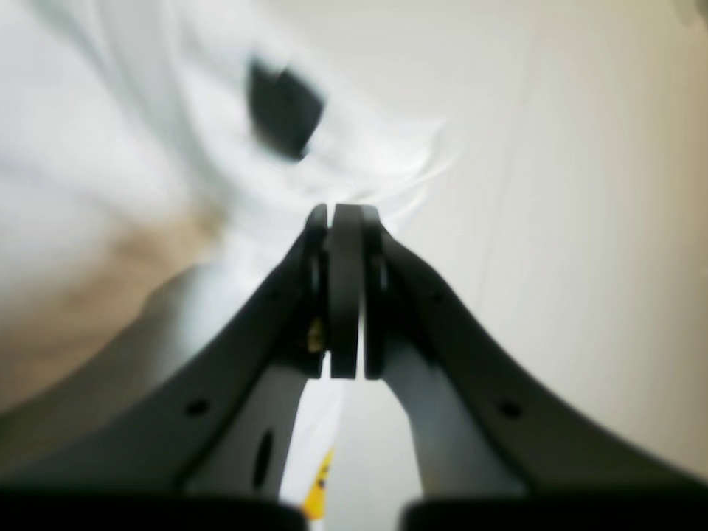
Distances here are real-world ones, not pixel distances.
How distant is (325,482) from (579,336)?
0.25 m

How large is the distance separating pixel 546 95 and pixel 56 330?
326 mm

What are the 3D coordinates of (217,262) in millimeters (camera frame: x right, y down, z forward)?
(-56, -1, 167)

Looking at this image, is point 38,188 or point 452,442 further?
point 38,188

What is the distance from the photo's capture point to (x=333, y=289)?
0.09 meters

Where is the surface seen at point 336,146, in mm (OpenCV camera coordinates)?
(-9, -59, 199)

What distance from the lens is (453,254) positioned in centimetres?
25.0

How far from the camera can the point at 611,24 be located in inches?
13.54

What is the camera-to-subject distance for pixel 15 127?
0.13 meters

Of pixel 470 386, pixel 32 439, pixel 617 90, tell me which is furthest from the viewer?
pixel 617 90

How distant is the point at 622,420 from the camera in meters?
0.37

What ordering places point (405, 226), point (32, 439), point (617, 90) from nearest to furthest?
1. point (32, 439)
2. point (405, 226)
3. point (617, 90)

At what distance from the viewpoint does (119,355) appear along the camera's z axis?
0.15 metres

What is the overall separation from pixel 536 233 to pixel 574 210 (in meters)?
0.06

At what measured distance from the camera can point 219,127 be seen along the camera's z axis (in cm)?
16.7

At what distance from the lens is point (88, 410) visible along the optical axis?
0.14 m

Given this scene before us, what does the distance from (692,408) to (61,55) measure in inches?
24.87

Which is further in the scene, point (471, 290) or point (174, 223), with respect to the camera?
point (471, 290)

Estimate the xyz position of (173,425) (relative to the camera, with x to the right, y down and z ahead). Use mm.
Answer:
(-24, 22, 54)

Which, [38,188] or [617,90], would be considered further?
[617,90]

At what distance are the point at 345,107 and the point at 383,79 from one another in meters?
0.03

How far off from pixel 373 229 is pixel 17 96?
12.6cm

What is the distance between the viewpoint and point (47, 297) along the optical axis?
13.5cm
